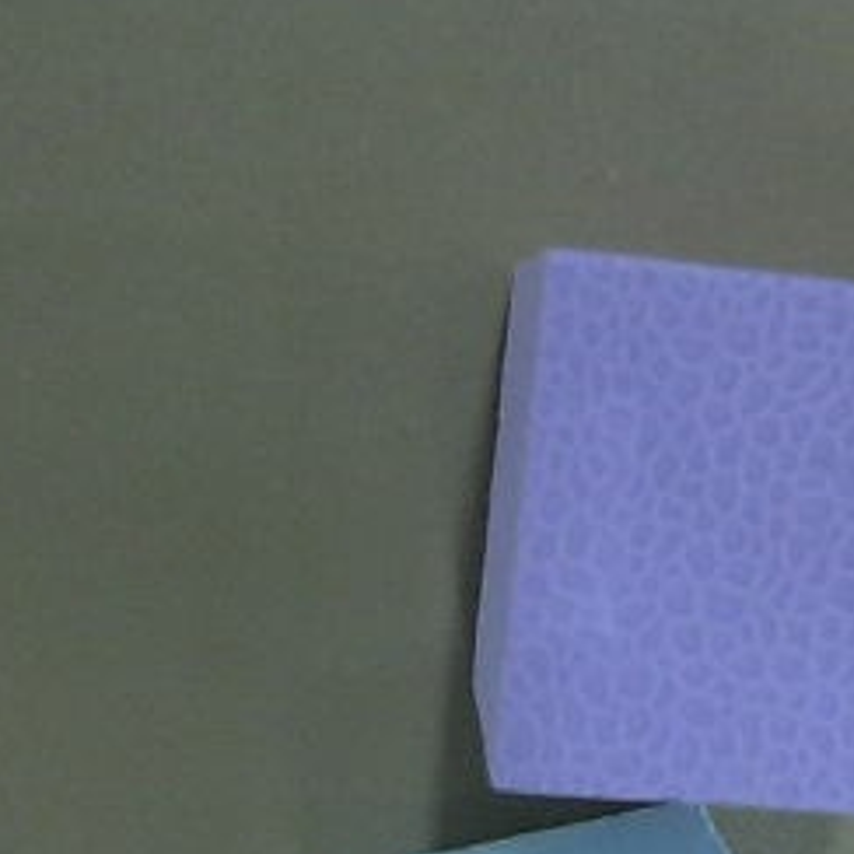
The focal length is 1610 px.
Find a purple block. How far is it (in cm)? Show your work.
Pixel: (771, 495)
Opposite edges: (740, 803), (792, 277)
Apparent size = sqrt((792 - 740)^2 + (803 - 277)^2) = 529 px
Actual size ≈ 6.0 cm
Depth = focal length * actual size / apparent size = 1610 * 6.0 / 529 = 18.3 cm
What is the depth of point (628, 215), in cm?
23.6
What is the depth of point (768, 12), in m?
0.234
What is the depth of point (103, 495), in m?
0.233
